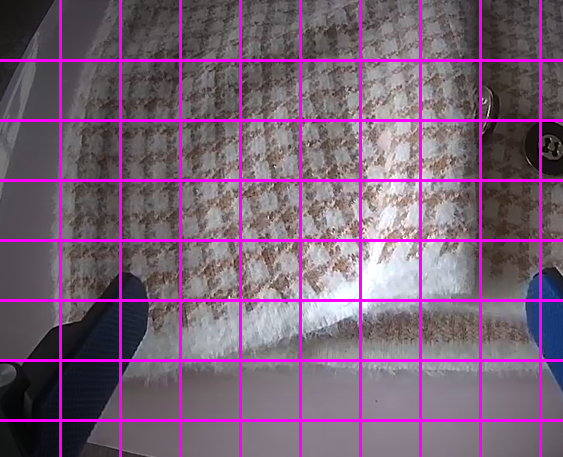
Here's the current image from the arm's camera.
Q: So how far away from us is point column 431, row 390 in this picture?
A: 7.1in
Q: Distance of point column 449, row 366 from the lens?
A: 7.0in
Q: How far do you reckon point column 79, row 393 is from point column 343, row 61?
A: 7.4in
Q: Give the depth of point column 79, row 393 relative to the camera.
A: 3.2in
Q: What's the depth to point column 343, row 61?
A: 8.5in
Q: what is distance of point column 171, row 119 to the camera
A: 8.4in
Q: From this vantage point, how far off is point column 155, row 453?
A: 7.2in
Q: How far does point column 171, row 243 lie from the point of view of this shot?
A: 7.8in
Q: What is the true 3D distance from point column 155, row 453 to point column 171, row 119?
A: 5.9in
